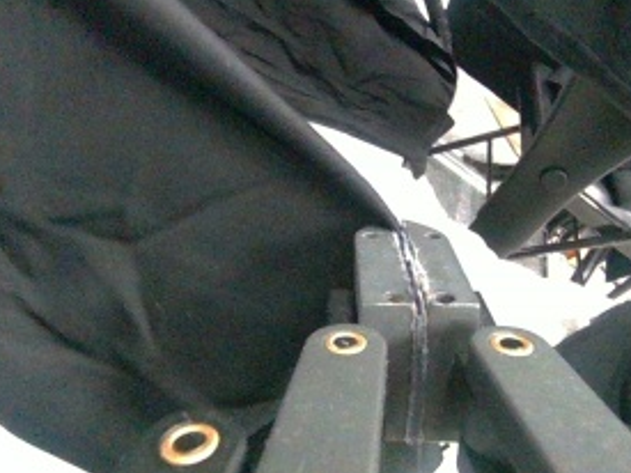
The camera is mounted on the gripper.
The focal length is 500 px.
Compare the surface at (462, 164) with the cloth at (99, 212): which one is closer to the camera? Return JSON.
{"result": "cloth at (99, 212)"}

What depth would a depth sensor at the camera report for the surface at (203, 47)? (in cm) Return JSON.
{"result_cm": 15.4}

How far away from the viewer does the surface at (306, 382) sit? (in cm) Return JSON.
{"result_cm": 6.4}

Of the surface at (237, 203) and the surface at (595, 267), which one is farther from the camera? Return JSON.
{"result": "surface at (595, 267)"}

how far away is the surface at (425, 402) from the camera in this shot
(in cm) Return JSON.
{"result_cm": 8.6}

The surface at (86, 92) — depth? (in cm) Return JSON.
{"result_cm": 14.8}

